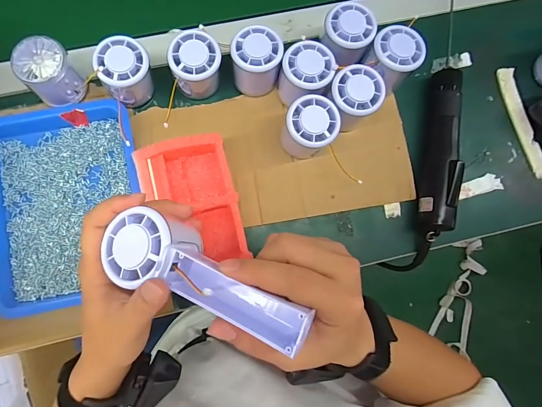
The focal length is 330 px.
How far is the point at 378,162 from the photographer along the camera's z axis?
41.1 centimetres

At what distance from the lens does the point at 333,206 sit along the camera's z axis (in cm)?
40.2

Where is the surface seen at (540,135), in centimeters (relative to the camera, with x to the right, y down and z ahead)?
(33.1, -8.4, 43.7)

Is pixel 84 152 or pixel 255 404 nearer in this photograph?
pixel 255 404

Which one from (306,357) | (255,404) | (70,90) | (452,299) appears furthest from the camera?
(452,299)

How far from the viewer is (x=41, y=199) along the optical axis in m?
0.359

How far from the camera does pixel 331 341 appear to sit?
21.8 cm

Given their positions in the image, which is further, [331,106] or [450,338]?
[450,338]

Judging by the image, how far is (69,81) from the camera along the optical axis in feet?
1.147

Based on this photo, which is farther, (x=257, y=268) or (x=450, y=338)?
(x=450, y=338)

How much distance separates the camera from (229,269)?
197 millimetres

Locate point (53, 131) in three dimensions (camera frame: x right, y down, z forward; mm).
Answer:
(-258, -86, 369)

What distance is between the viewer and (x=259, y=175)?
1.304 ft

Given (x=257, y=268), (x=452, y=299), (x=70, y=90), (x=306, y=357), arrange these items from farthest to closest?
(x=452, y=299)
(x=70, y=90)
(x=306, y=357)
(x=257, y=268)

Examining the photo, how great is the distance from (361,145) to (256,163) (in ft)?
0.438

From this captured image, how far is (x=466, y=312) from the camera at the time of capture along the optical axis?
3.871 ft

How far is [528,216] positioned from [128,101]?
503 mm

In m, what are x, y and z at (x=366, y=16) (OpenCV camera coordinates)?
(0.105, -0.208, 0.378)

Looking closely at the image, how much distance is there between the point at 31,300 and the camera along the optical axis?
0.339 meters

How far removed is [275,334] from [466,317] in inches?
47.19

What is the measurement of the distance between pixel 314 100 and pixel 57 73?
0.272 m

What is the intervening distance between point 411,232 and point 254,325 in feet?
0.923

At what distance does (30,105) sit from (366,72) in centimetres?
39.5
